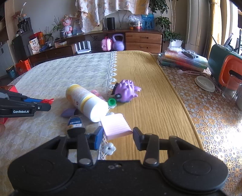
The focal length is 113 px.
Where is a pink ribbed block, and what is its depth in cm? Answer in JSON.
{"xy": [115, 126], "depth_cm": 14.4}
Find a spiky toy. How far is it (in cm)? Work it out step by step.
Position in the image: (127, 91)
Edges: (117, 101), (133, 82)
Size in the image = sqrt((133 - 117)**2 + (101 - 82)**2) = 25 px
Physical size ~ 5.3 cm
Distance = focal length * physical size / size in the image = 113 * 5.3 / 25 = 24.0 cm
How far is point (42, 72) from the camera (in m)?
0.446
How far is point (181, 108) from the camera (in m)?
0.233
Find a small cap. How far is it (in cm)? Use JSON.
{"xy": [112, 102], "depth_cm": 24.9}
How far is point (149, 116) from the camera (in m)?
0.225
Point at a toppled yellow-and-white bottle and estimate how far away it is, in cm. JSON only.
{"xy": [86, 102], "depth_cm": 20.0}
